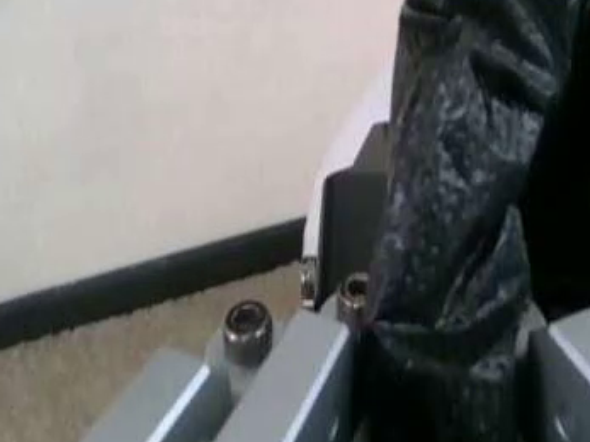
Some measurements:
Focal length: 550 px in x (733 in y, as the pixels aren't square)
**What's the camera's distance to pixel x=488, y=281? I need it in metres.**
0.083

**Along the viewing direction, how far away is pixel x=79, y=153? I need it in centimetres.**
51.3

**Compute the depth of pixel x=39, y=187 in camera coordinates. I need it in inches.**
20.5

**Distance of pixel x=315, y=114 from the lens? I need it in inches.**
22.4

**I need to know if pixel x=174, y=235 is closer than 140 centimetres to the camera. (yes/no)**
Yes

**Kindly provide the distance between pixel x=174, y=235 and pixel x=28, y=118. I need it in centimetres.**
17.9

